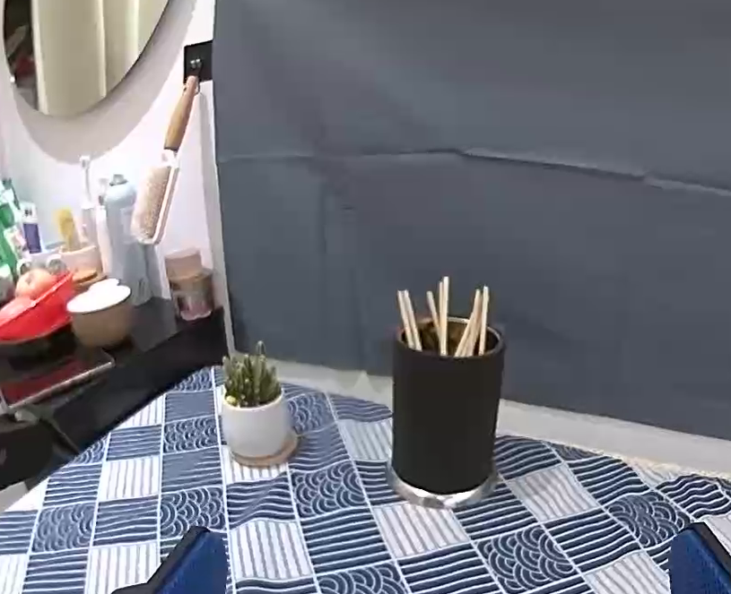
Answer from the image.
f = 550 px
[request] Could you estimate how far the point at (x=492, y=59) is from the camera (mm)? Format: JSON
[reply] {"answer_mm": 565}
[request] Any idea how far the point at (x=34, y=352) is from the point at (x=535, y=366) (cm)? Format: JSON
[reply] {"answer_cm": 70}
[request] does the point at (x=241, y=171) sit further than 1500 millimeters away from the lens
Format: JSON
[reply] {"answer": false}
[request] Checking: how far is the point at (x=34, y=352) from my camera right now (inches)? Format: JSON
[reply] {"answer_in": 28}
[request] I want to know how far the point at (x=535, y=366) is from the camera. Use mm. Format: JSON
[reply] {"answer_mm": 649}
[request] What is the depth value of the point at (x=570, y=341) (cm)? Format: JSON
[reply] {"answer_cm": 62}
